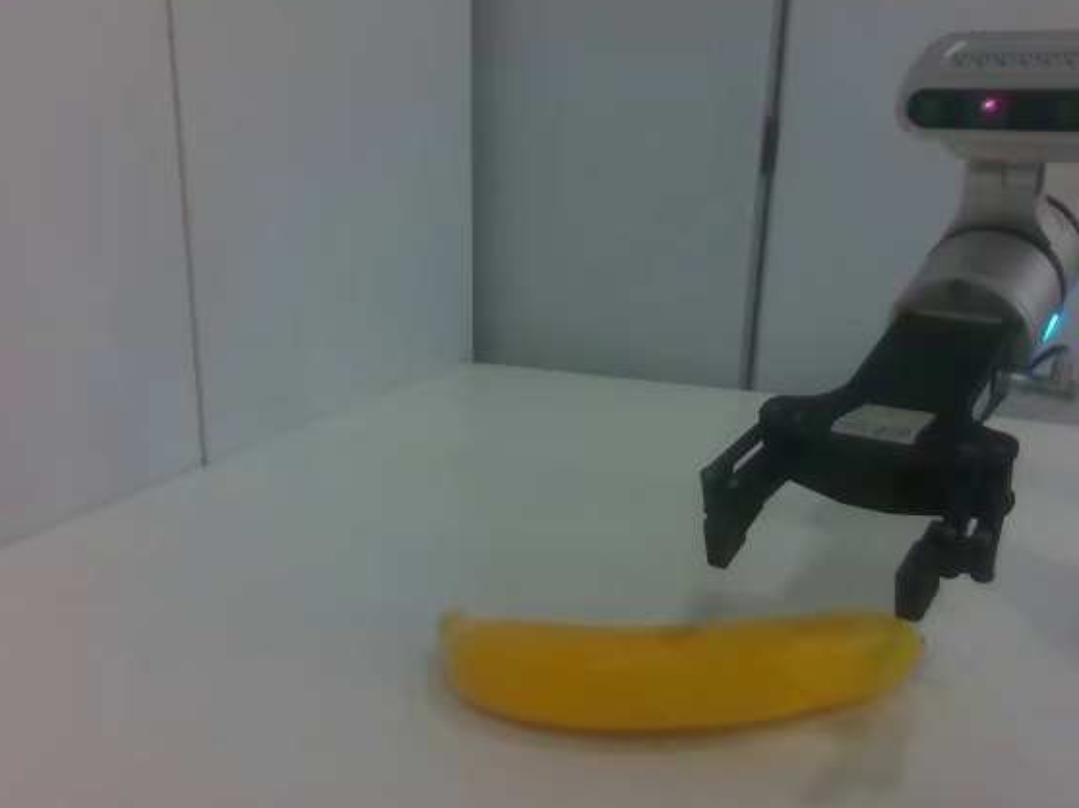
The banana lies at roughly 0.436 m from the camera.
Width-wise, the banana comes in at 0.041 m.
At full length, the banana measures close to 0.180 m.
